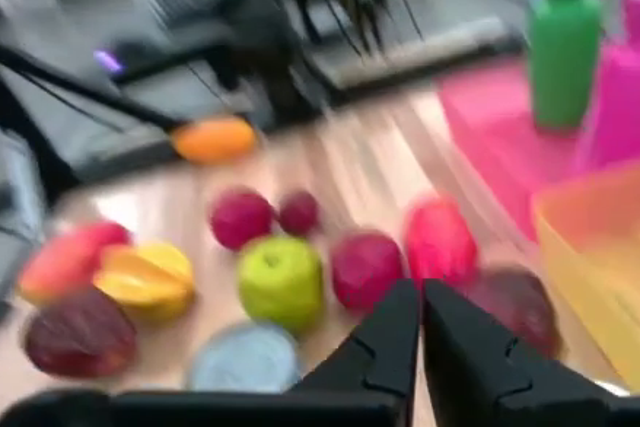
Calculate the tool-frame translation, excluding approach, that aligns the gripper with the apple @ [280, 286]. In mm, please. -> left by 85 mm, down by 126 mm
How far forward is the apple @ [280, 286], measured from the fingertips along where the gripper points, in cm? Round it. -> roughly 23 cm
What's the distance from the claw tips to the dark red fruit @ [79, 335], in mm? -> roughly 375 mm
